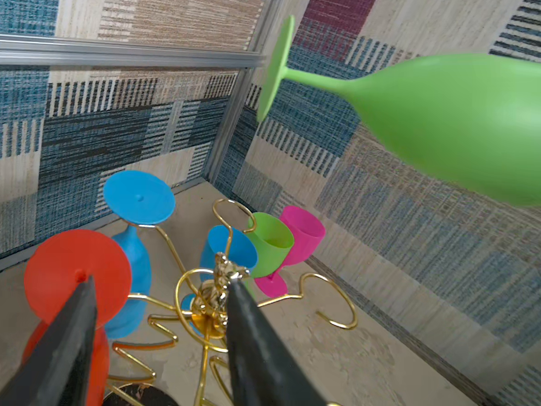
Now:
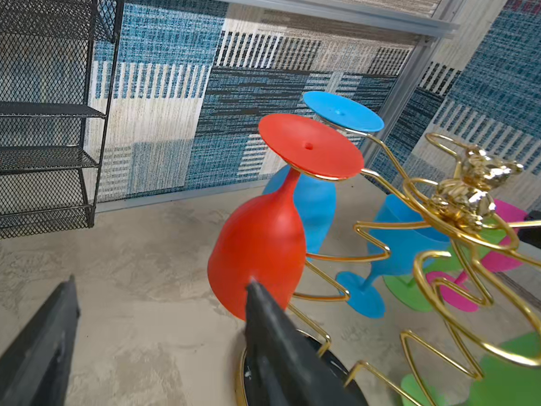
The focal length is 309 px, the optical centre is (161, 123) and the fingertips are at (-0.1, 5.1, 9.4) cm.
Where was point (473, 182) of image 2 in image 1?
[220, 287]
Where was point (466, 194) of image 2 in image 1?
[216, 299]
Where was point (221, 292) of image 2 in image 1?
out of view
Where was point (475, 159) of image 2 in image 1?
[221, 265]
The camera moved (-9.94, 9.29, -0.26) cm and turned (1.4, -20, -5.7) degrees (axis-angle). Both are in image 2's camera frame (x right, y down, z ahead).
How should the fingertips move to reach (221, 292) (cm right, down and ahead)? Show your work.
In image 1: out of view, so can't triangulate
Estimated depth ≈ 29.1 cm
Right of the camera ≈ 5.7 cm
Down from the camera ≈ 14.9 cm
From the fingertips = (right, down, depth) − fingertips = (5.7, 14.9, 29.1) − (-0.1, 5.1, 9.4) = (5.8, 9.8, 19.7) cm
Would the fingertips close on that exact spot? no
